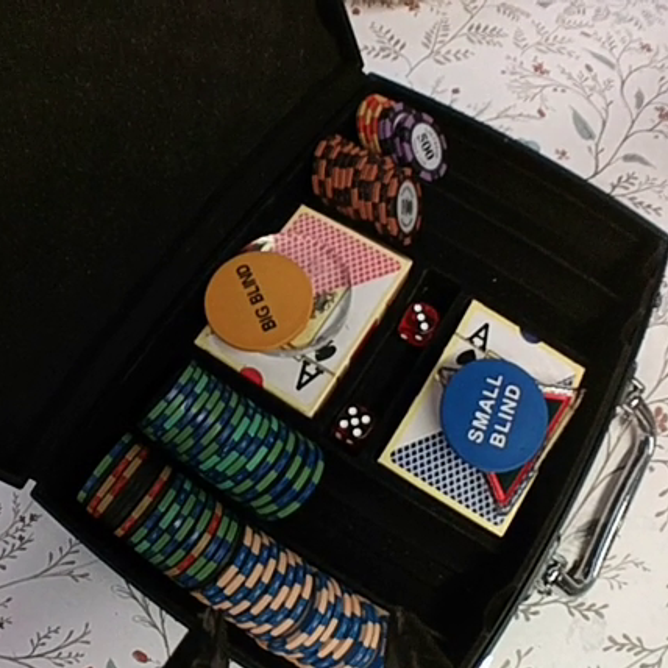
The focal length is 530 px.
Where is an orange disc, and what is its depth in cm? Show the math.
Position in the image: (258, 297)
Opposite edges: (205, 301), (312, 301)
Span in the image = 312 - 205 = 107 px
Actual span: about 4.8 cm
Depth = focal length * actual span / span in the image = 530 * 4.8 / 107 = 23.8 cm
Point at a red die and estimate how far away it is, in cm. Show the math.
Position in the image: (419, 326)
Opposite edges: (410, 341), (428, 305)
Span in the image = sqrt((428 - 410)^2 + (341 - 305)^2) = 40 px
Actual span: about 2.0 cm
Depth = focal length * actual span / span in the image = 530 * 2.0 / 40 = 26.5 cm
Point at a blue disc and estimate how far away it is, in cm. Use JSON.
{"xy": [493, 412], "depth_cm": 21.2}
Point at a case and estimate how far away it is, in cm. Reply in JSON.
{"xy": [39, 172], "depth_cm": 17.8}
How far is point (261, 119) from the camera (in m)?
0.254
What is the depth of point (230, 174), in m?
0.253
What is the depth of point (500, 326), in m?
0.238
